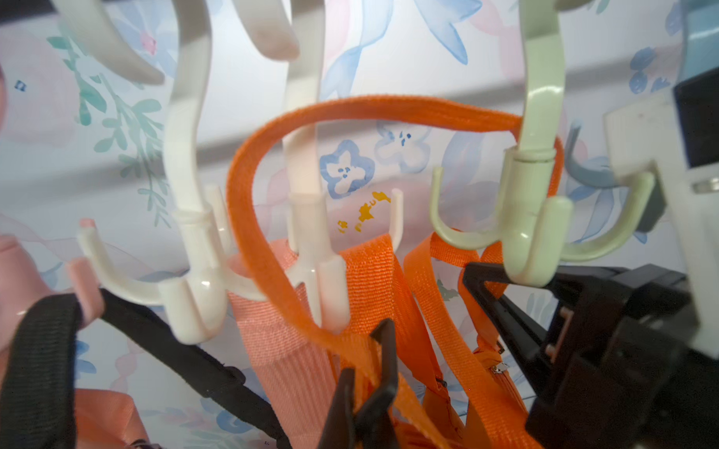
What depth would a depth sensor at the camera report for the point at column 224, row 85? A rough figure will do. -> about 25 centimeters
What is the depth value of the point at column 576, row 372? A rough figure will do. -> about 10 centimeters
Which is farther out, the point at column 573, row 36 or the point at column 50, row 372? -> the point at column 573, row 36
Please report the distance between the lens and the point at column 401, row 159. A rough figure will do. -> about 30 centimeters
Which one is less deep in the scene, the point at column 560, row 343 or the point at column 49, row 44? -> the point at column 560, row 343
The point at column 401, row 159 is how far from the point at column 573, row 36? A rough figure will do. -> about 21 centimeters
how far apart the point at column 50, row 372 and the point at column 49, row 44
A rough figure will do. -> about 27 centimeters
